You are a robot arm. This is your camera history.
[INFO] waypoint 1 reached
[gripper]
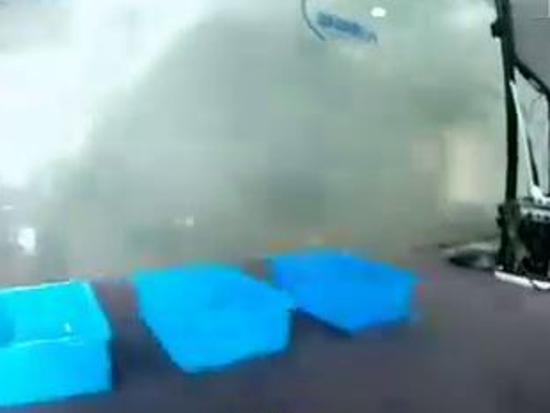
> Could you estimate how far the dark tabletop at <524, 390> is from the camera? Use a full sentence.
The distance from the camera to the dark tabletop at <524, 390> is 24cm.
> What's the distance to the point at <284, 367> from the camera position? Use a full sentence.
The camera depth at the point at <284, 367> is 30cm.
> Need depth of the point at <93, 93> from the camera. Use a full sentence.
The distance between the lens and the point at <93, 93> is 54cm.
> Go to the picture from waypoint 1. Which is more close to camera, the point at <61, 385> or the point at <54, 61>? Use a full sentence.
Weighing the point at <61, 385> against the point at <54, 61> for camera distance, the nearer is the point at <61, 385>.
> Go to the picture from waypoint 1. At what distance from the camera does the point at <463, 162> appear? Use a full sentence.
The distance between the lens and the point at <463, 162> is 115cm.
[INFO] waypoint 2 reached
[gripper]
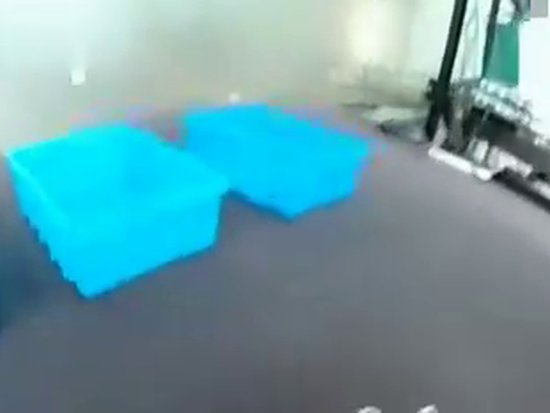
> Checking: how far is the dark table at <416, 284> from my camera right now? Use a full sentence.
The camera depth at the dark table at <416, 284> is 27cm.
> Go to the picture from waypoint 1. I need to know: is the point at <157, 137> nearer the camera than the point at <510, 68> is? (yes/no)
Yes
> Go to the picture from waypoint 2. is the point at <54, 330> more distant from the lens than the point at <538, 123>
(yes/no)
No
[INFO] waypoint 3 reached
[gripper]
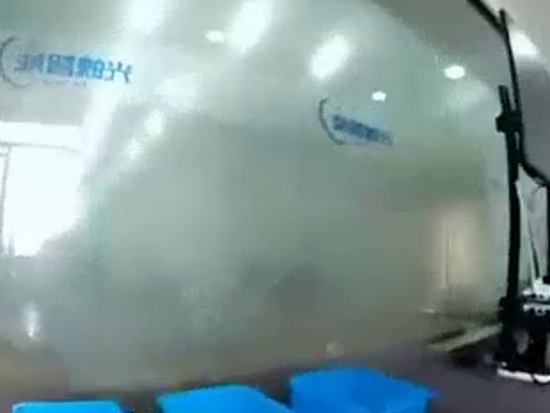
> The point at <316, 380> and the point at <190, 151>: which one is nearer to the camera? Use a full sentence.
Of the point at <190, 151> and the point at <316, 380>, the one nearer the lens is the point at <316, 380>.
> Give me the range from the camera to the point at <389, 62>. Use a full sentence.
Measured from the camera, the point at <389, 62> is 100cm away.
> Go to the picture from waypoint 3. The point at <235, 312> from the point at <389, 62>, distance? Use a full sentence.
The point at <389, 62> lies at a distance from the point at <235, 312> of about 80cm.
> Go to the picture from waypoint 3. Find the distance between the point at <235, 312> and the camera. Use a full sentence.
The camera sees the point at <235, 312> at a depth of 66cm.
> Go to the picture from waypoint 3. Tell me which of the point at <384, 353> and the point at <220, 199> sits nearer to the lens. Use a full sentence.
Comparing how far the point at <384, 353> and the point at <220, 199> are from the camera, the nearer is the point at <220, 199>.
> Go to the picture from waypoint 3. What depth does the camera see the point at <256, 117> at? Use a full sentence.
The z-distance from the camera to the point at <256, 117> is 72cm.
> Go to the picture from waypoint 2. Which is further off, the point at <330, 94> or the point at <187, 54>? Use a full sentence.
Depth comparison of the point at <330, 94> and the point at <187, 54>: the farther is the point at <330, 94>.
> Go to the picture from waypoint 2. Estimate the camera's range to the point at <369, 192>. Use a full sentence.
The point at <369, 192> appears at a camera distance of 42cm.
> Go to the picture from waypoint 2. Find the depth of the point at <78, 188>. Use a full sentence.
The distance from the camera to the point at <78, 188> is 31cm.
